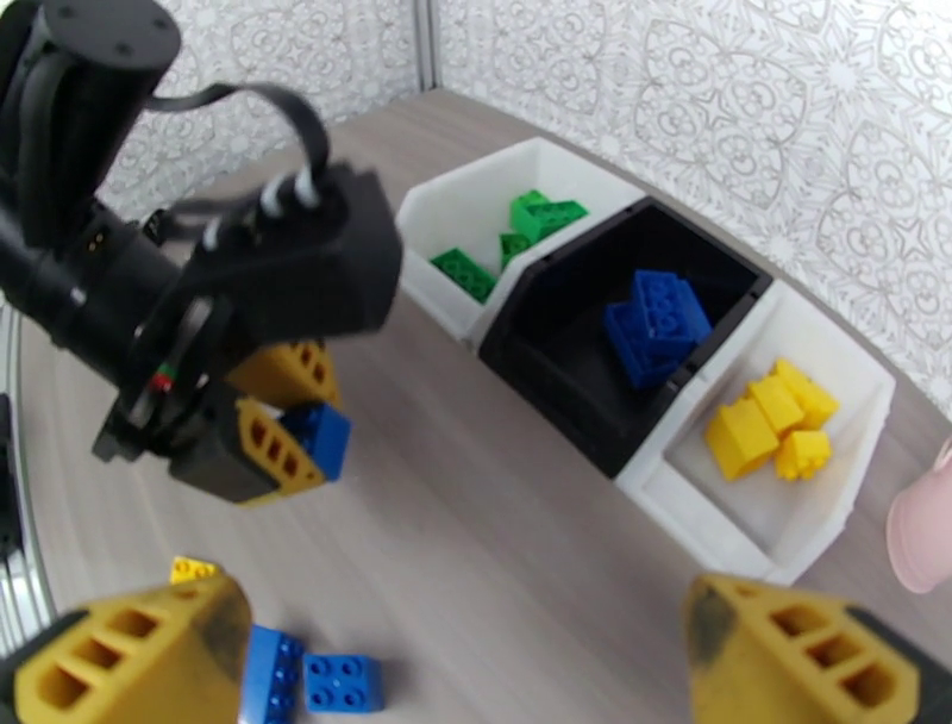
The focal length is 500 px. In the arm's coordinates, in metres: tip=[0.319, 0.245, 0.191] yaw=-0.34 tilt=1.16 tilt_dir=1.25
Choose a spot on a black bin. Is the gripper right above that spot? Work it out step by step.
Black bin: at (563, 386)
Going straight down, the gripper lands at: (488, 672)
Error right in the image ≈ 0.046 m
Error up in the image ≈ 0.155 m
Image right, in the arm's axes = (cos(yaw), sin(yaw)) = (cos(-0.34), sin(-0.34)) = (0.943, -0.333)
Image up, in the arm's axes = (-sin(yaw), cos(yaw)) = (0.333, 0.943)
Move = error right · image right + error up · image up = 0.046 · (0.943, -0.333) + 0.155 · (0.333, 0.943) = (0.095, 0.131) m
Goal = tip + move = (0.319, 0.245) + (0.095, 0.131) = (0.414, 0.376) m
Distance to move = √(0.095² + 0.131²) = 0.162 m
Lined up (within 0.02 m)? 0.162 ≥ 0.02, so no
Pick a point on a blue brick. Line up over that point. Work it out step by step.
Blue brick: at (345, 685)
Going straight down, the gripper lands at: (488, 672)
Error right in the image ≈ -0.069 m
Error up in the image ≈ -0.013 m
Image right, in the arm's axes = (cos(yaw), sin(yaw)) = (cos(-0.34), sin(-0.34)) = (0.943, -0.333)
Image up, in the arm's axes = (-sin(yaw), cos(yaw)) = (0.333, 0.943)
Move = error right · image right + error up · image up = -0.069 · (0.943, -0.333) + (-0.013) · (0.333, 0.943) = (-0.069, 0.011) m
Goal = tip + move = (0.319, 0.245) + (-0.069, 0.011) = (0.250, 0.256) m
Distance to move = √((-0.069)² + 0.011²) = 0.070 m
Lined up before moving (within 0.02 m)? 0.070 ≥ 0.02, so no
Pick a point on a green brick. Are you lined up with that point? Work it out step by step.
Green brick: at (470, 278)
Going straight down, the gripper lands at: (488, 672)
Error right in the image ≈ -0.009 m
Error up in the image ≈ 0.271 m
Image right, in the arm's axes = (cos(yaw), sin(yaw)) = (cos(-0.34), sin(-0.34)) = (0.943, -0.333)
Image up, in the arm's axes = (-sin(yaw), cos(yaw)) = (0.333, 0.943)
Move = error right · image right + error up · image up = -0.009 · (0.943, -0.333) + 0.271 · (0.333, 0.943) = (0.082, 0.259) m
Goal = tip + move = (0.319, 0.245) + (0.082, 0.259) = (0.401, 0.504) m
Distance to move = √(0.082² + 0.259²) = 0.272 m
Lined up (within 0.02 m)? 0.272 ≥ 0.02, so no
